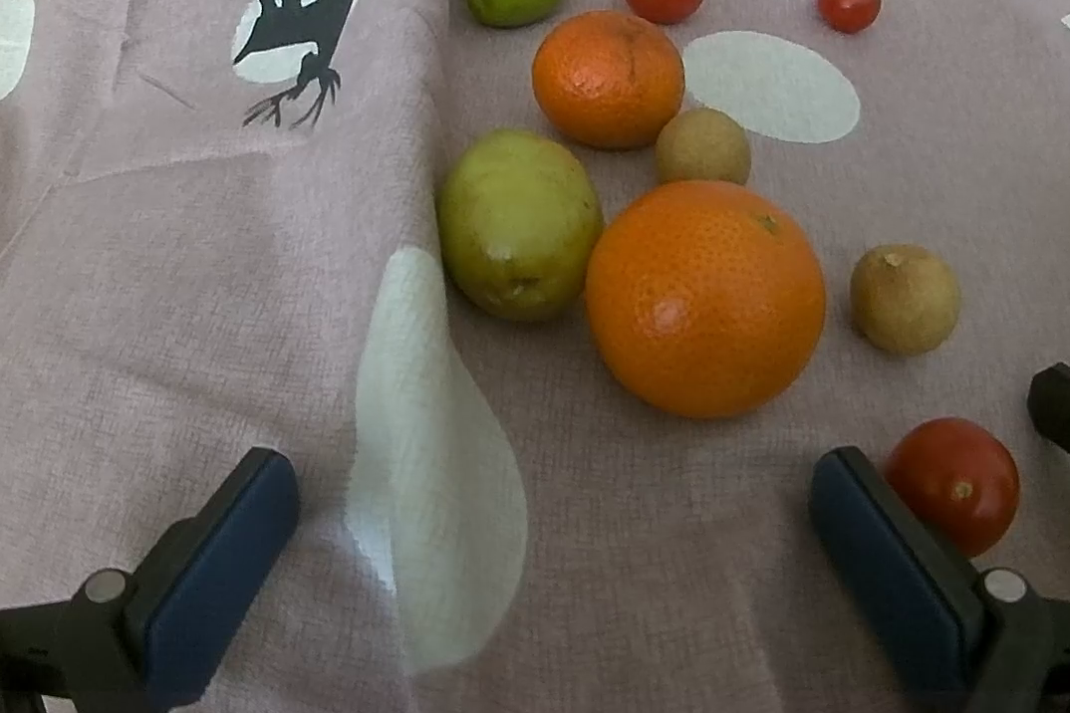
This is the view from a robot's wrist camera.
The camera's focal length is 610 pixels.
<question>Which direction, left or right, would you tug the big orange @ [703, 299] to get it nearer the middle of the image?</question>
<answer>Left</answer>
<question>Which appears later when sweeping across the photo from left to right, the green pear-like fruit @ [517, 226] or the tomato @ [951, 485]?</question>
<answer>The tomato</answer>
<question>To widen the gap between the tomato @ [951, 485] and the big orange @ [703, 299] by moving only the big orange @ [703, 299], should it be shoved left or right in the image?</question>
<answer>Left</answer>
